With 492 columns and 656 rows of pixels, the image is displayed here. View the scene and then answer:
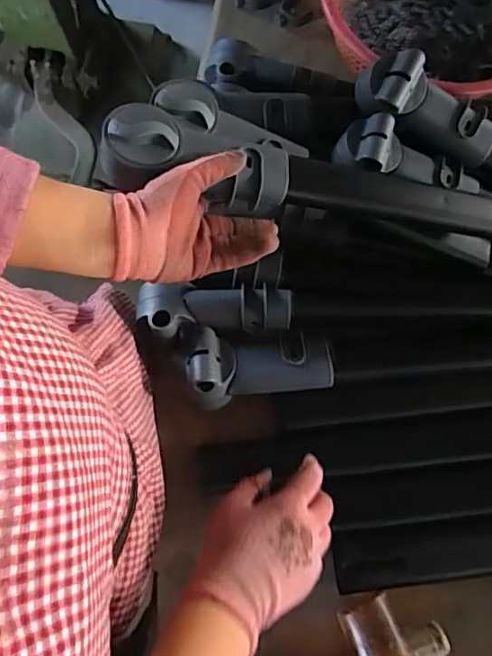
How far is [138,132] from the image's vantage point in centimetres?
41.0

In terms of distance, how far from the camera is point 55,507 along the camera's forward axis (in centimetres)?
21.3

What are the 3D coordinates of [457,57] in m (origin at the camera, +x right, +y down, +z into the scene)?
(0.288, -0.371, 0.658)

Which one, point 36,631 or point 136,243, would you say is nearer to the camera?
point 36,631

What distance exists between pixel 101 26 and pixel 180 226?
121.7 cm

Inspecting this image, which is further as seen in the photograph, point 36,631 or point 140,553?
point 140,553

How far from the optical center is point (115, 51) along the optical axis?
1.330 meters

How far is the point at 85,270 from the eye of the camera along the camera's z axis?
1.274ft

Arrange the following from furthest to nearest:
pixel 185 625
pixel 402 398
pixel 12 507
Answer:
pixel 402 398
pixel 185 625
pixel 12 507

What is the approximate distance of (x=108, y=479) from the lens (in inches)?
10.71

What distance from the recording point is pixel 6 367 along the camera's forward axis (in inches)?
8.11

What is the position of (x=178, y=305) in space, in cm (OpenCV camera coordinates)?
(-6.9, -2.8, 53.9)

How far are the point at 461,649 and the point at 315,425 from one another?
0.234 metres

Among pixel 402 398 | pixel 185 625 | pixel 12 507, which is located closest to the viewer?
pixel 12 507

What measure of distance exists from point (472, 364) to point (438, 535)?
0.170 m

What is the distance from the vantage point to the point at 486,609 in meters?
0.539

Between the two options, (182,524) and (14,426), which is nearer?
(14,426)

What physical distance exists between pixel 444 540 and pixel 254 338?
0.265 metres

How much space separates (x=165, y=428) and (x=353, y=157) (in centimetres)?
34.4

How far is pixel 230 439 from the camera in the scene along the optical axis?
563 millimetres

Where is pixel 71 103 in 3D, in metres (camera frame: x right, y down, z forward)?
(-0.470, -0.607, 1.333)

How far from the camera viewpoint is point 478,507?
0.544 m
